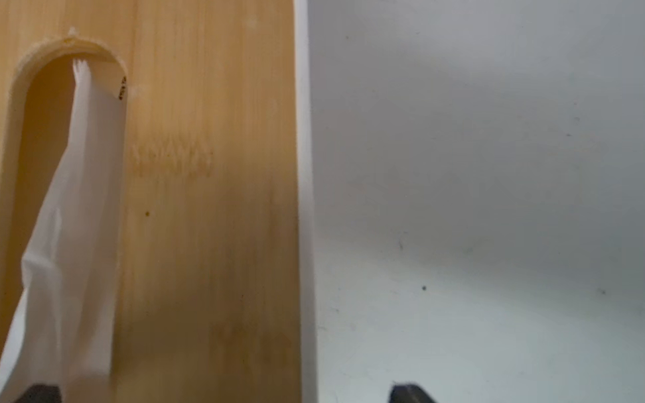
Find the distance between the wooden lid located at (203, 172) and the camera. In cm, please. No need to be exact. Estimated at 10 centimetres.
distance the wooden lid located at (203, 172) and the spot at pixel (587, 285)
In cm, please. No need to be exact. approx 19 centimetres
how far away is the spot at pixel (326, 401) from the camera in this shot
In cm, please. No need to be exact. It's roughly 20 centimetres from the lens.
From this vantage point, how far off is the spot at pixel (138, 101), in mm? 99 millimetres or so.
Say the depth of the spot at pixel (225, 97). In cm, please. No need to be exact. About 10 centimetres from the camera.
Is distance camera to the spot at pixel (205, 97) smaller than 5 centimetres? No
